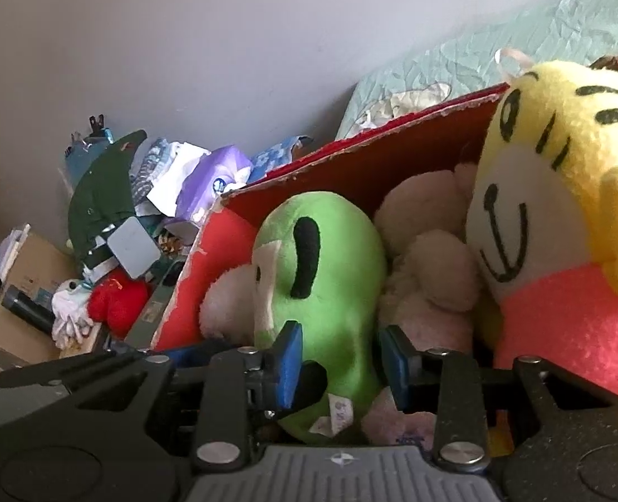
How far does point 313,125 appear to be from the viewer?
0.731 metres

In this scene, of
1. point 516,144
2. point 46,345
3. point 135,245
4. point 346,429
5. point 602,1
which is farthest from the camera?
point 46,345

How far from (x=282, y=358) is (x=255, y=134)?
2.409 ft

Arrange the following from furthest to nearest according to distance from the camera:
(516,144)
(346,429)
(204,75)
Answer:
1. (204,75)
2. (346,429)
3. (516,144)

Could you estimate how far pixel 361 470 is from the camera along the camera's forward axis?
0.054m

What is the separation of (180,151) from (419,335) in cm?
61.8

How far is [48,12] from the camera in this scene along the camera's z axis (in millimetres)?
628

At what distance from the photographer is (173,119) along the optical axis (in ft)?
2.642

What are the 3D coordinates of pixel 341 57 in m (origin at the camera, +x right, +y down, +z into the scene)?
(0.046, -0.303, 0.602)

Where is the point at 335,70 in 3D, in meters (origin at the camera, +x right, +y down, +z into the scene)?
(0.039, -0.290, 0.625)

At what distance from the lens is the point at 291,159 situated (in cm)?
61.9

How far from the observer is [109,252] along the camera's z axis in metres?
0.685

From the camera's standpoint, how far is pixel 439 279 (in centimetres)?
16.7

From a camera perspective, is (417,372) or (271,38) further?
(271,38)

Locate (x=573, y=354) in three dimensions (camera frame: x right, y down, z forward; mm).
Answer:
(78, 32, 103)

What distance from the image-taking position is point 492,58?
0.428m

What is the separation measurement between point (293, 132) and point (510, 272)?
669 mm

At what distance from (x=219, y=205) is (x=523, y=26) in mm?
436

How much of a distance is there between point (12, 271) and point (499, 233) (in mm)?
1201

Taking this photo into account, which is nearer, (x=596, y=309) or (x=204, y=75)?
(x=596, y=309)

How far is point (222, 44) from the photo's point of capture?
0.633 metres

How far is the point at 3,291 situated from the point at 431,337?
113.9 cm

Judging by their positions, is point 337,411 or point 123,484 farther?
point 337,411
